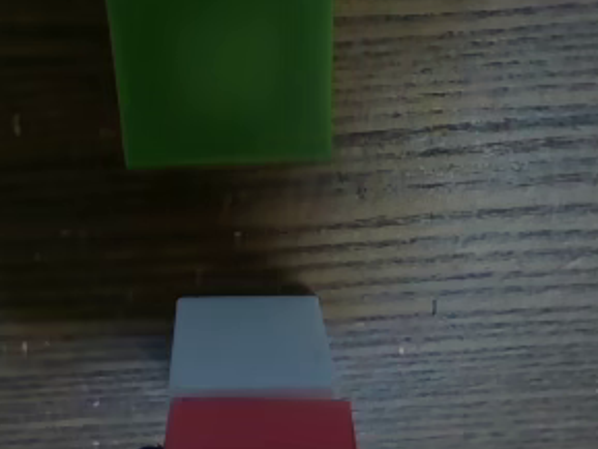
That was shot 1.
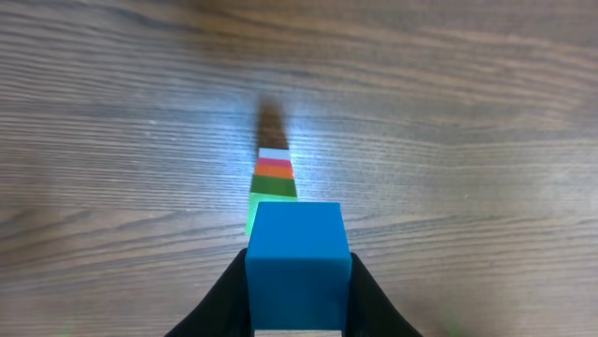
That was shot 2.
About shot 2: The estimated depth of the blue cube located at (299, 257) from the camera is 75 millimeters.
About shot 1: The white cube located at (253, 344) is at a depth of 108 millimeters.
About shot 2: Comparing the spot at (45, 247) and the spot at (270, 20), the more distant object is the spot at (45, 247).
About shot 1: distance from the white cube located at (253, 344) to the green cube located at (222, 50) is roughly 50 millimeters
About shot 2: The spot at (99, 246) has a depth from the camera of 275 millimeters.
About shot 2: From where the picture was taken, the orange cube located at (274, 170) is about 198 millimeters away.
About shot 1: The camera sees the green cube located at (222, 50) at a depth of 77 millimeters.
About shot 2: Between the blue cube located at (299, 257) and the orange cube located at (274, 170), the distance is 126 millimeters.
